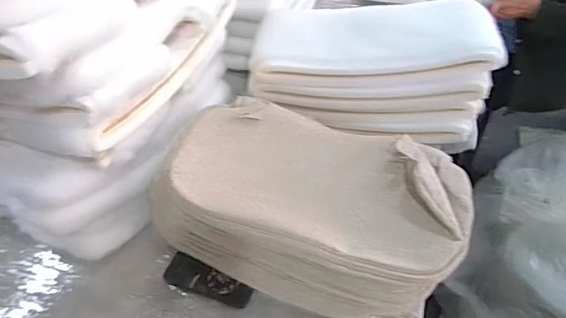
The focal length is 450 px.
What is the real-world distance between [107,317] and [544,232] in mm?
933

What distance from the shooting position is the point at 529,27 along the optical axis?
131.1cm

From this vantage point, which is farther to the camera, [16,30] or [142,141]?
[142,141]

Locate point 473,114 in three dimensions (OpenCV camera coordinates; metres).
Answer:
(0.372, -0.087, 0.874)

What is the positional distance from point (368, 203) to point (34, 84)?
48.6 centimetres

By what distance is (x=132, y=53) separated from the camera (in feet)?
2.133

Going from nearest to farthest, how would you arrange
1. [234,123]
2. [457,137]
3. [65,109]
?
[65,109] → [234,123] → [457,137]

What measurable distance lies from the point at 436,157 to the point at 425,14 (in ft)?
1.004

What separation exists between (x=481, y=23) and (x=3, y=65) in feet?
2.494

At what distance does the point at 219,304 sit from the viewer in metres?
0.774

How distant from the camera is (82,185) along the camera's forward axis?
0.726m

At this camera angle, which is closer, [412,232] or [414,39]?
[412,232]

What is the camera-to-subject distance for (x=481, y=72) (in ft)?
2.691

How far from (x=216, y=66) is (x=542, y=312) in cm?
93.8

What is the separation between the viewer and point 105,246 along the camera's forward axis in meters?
0.818

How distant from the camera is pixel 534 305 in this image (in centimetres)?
107.0

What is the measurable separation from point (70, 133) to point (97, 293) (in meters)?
0.338

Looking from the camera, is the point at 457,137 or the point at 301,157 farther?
the point at 457,137

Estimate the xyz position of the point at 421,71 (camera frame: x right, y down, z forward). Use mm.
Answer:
(259, -164, 837)

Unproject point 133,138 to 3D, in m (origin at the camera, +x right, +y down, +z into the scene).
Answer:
(-0.243, -0.032, 0.726)

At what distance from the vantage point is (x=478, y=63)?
815 millimetres

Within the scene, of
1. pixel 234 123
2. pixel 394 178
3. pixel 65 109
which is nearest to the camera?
pixel 65 109

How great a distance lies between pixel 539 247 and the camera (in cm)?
102.1
